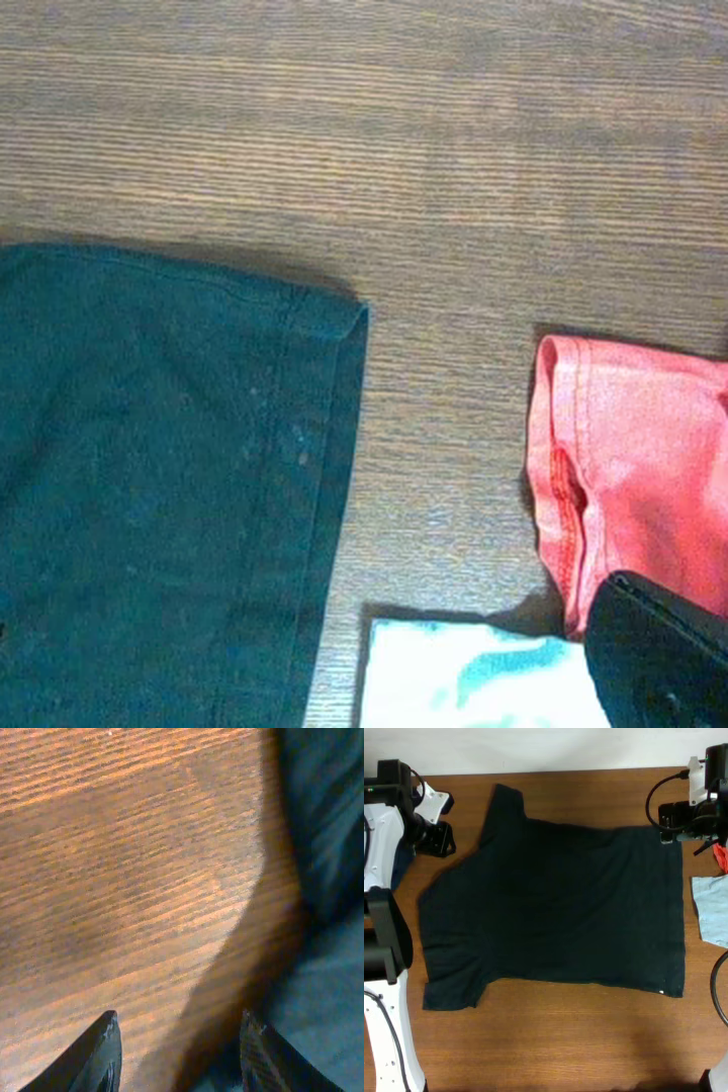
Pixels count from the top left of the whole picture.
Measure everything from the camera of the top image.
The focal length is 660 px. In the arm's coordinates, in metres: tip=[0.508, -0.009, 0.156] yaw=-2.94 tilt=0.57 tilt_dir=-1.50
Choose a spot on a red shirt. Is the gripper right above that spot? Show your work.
Red shirt: pixel (676, 486)
Where the gripper would land: (252, 511)
Error right in the image ≈ 0.169 m
Error up in the image ≈ 0.009 m
Image right, in the arm's axes = (cos(yaw), sin(yaw)) = (cos(-2.94), sin(-2.94)) = (-0.980, -0.200)
Image up, in the arm's axes = (-sin(yaw), cos(yaw)) = (0.200, -0.980)
Move = error right · image right + error up · image up = 0.169 · (-0.980, -0.200) + 0.009 · (0.200, -0.980) = (-0.164, -0.043) m
Target = tip + move = (0.508, -0.009) + (-0.164, -0.043) = (0.344, -0.052) m
Distance to move = √((-0.164)² + (-0.043)²) = 0.170 m
Lined up (within 0.02 m)? 0.170 ≥ 0.02, so no
